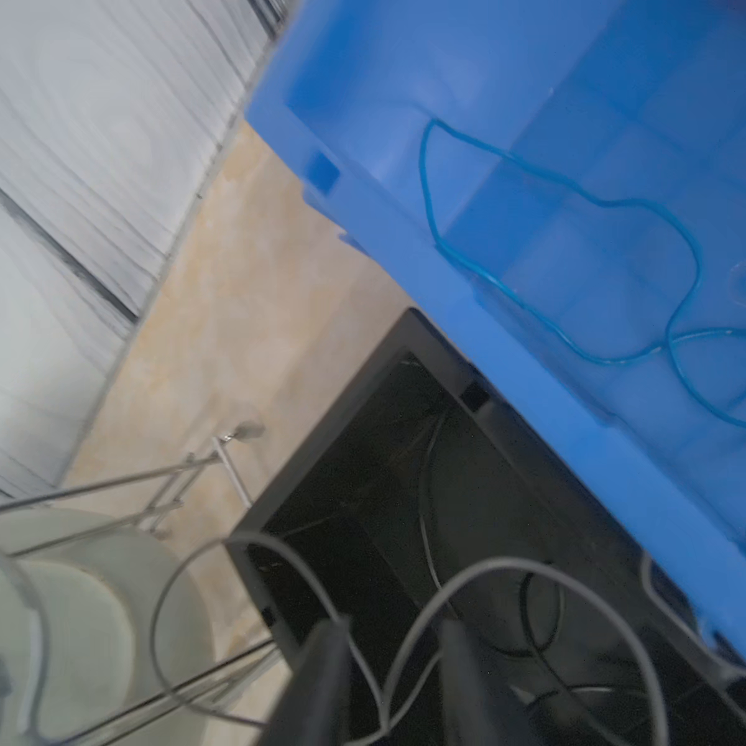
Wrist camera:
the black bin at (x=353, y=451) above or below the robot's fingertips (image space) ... above
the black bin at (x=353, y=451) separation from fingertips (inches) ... 3.1
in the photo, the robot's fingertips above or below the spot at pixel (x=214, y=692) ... above
